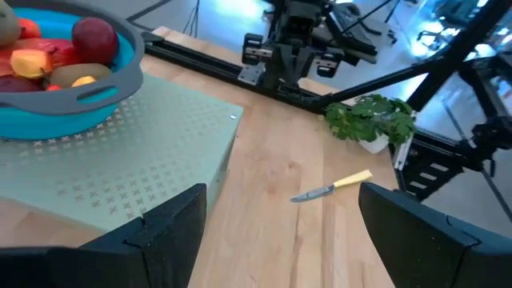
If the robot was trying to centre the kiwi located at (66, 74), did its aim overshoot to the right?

yes

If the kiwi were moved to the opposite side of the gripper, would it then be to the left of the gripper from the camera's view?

no

